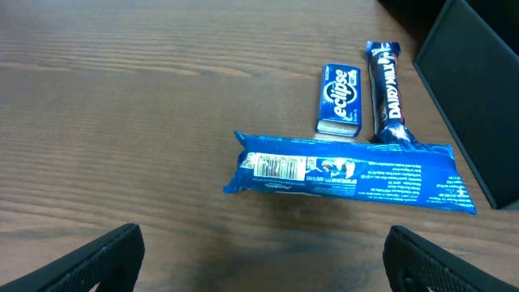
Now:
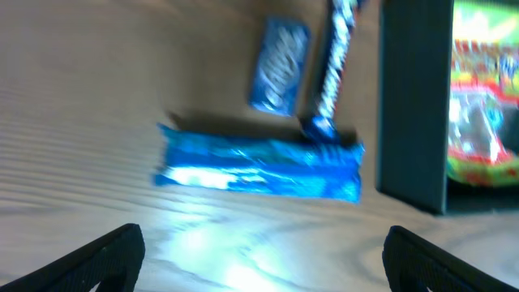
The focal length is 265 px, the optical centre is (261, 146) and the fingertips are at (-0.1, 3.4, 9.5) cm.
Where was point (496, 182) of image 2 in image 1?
out of view
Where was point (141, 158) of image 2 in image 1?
[211, 178]
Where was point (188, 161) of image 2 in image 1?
[262, 147]
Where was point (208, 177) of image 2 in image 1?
[284, 163]
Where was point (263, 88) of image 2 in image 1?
[328, 105]
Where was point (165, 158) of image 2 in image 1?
[238, 162]
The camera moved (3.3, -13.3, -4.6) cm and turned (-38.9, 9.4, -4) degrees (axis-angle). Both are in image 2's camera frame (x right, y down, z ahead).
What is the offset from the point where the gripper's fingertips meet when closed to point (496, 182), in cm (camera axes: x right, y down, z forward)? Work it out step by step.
In image 1: out of view, so can't triangulate
Estimated depth ≈ 24.0 cm
Right of the camera ≈ 21.7 cm
Down from the camera ≈ 3.3 cm
Offset = (right, down, depth) - fingertips = (21.7, 3.3, 24.0) - (-0.1, 3.4, 9.5) = (21.8, -0.1, 14.5) cm
Would closing now pinch that exact spot? no
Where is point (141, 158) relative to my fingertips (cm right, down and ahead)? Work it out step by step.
In image 1: (211, 178)
Lens distortion: small
Without the rotation = (211, 178) rotated by (38.9, -9.4, 4) degrees = (153, -31)
Parallax in y = -31 - 158 = -189 px
Pixels from centre = -31 - 146 = -177 px
Depth = (focal length × move down - pixels from centre × move ahead) / parallax = (265 × (-13.3) - (-177) × (-4.6)) / (-189) = (-3524.5 - 814.2) / (-189) = -4338.7 / (-189) = 23.0 cm
Right of the camera = (x - centre x) × depth / focal length = (141 - 261) × 23.0 / 265 = -10.4 cm
Down from the camera = (y - centre y) × depth / focal length = (158 - 146) × 23.0 / 265 = 1.0 cm
Offset = (right, down, depth) - fingertips = (-10.4, 1.0, 23.0) - (-0.1, 3.4, 9.5) = (-10.3, -2.4, 13.5) cm
Would closing now pinch that exact spot? no
